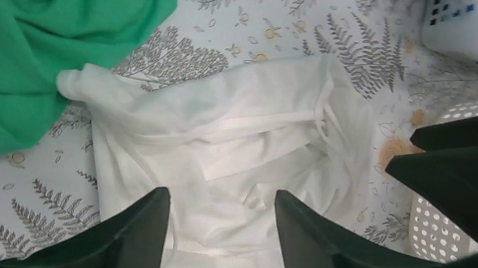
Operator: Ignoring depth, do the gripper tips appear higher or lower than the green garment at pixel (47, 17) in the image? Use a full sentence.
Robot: The gripper tips are lower in the image.
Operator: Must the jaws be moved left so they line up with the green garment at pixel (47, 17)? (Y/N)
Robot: Y.
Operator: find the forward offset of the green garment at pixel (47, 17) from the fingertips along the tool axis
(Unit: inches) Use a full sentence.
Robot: The axial distance from the jaws to the green garment at pixel (47, 17) is 4.0 in.
